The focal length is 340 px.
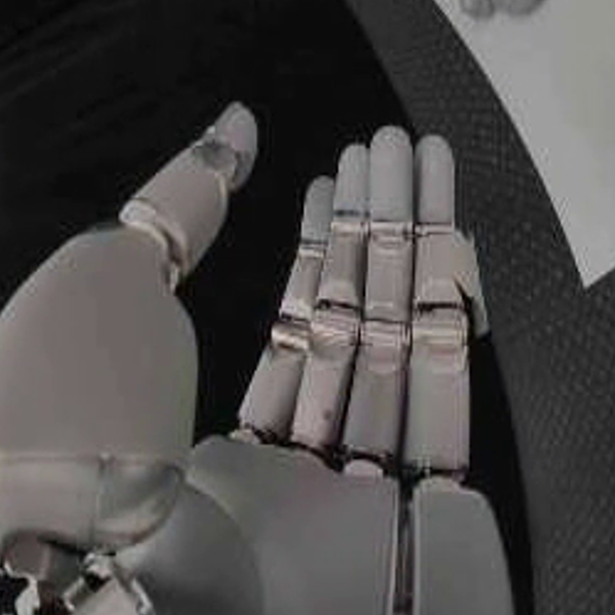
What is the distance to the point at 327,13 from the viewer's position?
841mm

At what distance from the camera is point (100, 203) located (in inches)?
29.18

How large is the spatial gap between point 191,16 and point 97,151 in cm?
47.3

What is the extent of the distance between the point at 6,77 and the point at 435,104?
1.597 metres

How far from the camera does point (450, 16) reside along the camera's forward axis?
0.691 feet

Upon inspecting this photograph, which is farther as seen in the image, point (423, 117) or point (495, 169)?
point (423, 117)

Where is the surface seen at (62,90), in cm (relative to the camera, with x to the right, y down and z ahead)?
(-80.6, -58.4, 83.4)

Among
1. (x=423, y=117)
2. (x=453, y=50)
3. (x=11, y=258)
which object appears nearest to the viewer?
(x=453, y=50)

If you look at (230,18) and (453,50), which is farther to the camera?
(230,18)

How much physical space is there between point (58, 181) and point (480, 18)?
3.352 ft

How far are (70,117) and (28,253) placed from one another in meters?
0.384

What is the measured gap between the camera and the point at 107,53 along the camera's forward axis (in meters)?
0.852

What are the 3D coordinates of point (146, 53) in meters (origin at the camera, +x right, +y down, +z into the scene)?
(-0.475, -0.634, 0.840)

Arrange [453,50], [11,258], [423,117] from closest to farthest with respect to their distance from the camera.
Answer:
[453,50] < [423,117] < [11,258]

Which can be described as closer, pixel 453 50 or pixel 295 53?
pixel 453 50

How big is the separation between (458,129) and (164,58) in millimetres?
925

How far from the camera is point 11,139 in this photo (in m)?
0.807

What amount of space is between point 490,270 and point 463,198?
5.4 centimetres

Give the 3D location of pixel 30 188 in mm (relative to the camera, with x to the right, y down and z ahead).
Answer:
(-823, -272, 760)

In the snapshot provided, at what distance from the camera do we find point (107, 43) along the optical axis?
0.864 m

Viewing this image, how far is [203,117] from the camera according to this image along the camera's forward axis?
77.8cm

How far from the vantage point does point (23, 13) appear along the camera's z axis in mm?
879

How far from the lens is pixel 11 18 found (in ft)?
2.852
